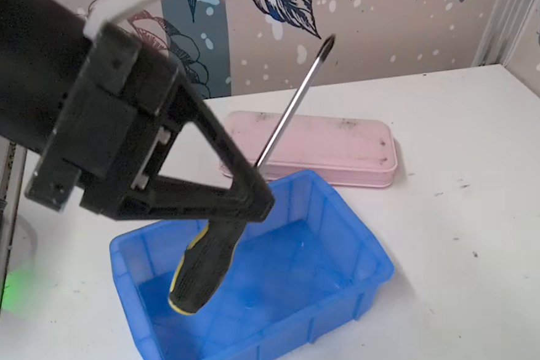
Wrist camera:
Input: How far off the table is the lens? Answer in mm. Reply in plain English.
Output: It's 317 millimeters up.
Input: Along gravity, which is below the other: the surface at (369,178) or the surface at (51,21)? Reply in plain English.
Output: It's the surface at (369,178).
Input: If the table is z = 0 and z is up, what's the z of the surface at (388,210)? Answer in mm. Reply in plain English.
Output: It's 0 millimeters up.
